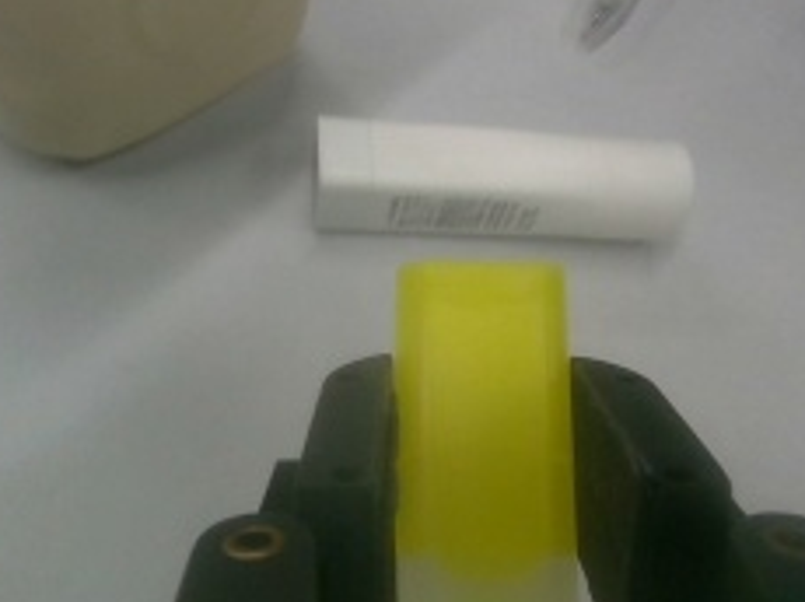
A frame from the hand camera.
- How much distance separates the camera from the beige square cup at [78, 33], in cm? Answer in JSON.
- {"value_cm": 13.5}
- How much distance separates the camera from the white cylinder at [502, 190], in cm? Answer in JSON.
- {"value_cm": 17.3}
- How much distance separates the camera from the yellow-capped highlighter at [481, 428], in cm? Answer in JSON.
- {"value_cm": 8.4}
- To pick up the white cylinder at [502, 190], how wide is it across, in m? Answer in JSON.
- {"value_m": 0.024}
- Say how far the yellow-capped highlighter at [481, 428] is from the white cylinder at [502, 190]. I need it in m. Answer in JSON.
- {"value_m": 0.101}
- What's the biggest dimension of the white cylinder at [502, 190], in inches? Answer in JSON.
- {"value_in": 3.5}
